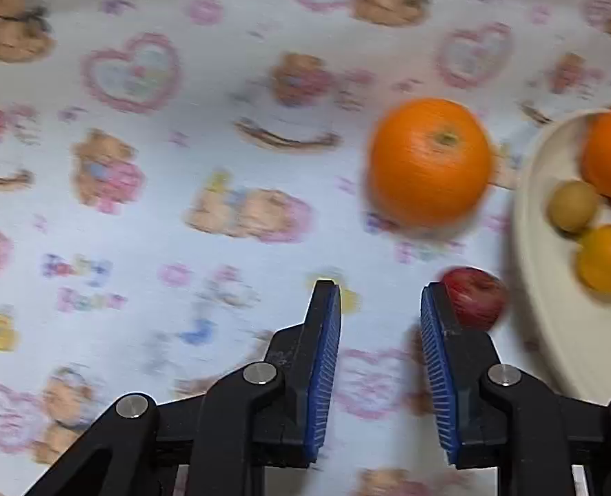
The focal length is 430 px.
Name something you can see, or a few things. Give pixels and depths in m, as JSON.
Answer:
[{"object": "small red fruit", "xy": [478, 297], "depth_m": 0.127}, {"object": "cream plate", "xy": [530, 276], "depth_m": 0.124}, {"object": "bear-print cloth", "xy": [137, 69], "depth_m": 0.128}, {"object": "loose orange", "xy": [430, 160], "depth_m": 0.137}]

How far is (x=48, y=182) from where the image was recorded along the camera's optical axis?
15.2 centimetres

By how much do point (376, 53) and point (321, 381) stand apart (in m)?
0.115

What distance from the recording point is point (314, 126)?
0.164 m

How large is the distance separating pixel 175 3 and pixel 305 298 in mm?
107

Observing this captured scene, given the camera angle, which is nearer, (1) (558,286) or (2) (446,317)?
(2) (446,317)

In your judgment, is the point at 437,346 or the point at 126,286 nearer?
the point at 437,346

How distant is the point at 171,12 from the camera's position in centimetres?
11.3

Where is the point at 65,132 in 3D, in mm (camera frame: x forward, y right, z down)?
(141, -95, -40)

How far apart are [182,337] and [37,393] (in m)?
0.062

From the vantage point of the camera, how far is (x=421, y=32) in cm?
13.6

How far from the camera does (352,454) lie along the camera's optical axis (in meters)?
0.123

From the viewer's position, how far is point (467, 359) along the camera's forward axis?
83 millimetres

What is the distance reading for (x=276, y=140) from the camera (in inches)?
6.47

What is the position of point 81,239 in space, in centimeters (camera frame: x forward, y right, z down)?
(15.4, -9.1, 0.0)

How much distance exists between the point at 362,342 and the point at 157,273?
0.077m

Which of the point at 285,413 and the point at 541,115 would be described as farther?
the point at 541,115

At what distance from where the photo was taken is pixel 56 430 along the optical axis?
119 millimetres
